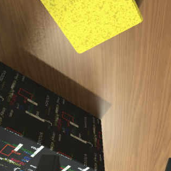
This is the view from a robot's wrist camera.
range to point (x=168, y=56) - 25.7 cm
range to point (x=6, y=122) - 21.3 cm
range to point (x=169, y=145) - 34.9 cm
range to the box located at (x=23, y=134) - 21.6 cm
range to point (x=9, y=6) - 22.4 cm
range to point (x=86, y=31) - 21.2 cm
